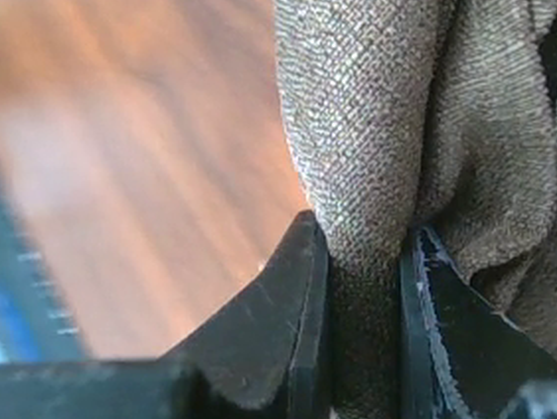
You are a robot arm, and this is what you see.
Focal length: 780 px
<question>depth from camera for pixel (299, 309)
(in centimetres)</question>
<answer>9.7 cm.</answer>
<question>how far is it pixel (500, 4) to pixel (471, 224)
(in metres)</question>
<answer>Best guess: 0.039 m.</answer>
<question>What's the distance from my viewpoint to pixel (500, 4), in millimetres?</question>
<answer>Estimated at 110 mm.</answer>
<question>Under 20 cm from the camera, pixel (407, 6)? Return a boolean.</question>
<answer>True</answer>
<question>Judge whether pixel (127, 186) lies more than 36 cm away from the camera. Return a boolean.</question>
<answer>False</answer>
